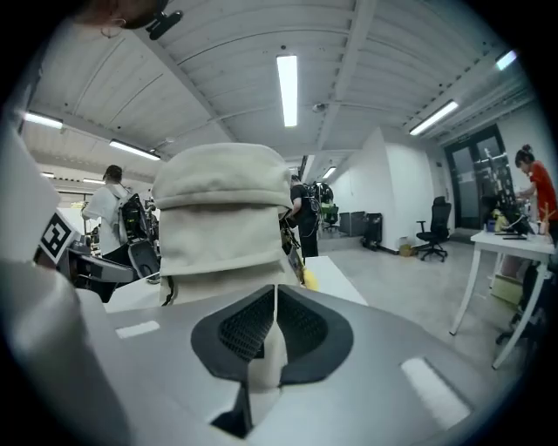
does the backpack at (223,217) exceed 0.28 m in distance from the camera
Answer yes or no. no
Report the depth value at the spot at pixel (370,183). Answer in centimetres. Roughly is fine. Depth: 276 cm.
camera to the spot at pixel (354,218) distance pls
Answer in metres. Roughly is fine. Close to 3.25 m.
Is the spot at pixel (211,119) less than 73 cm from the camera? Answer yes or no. no
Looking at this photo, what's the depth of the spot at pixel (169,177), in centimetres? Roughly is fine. Its depth is about 19 cm.
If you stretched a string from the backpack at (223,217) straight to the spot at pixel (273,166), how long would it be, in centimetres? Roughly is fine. About 13 cm, straight-line.
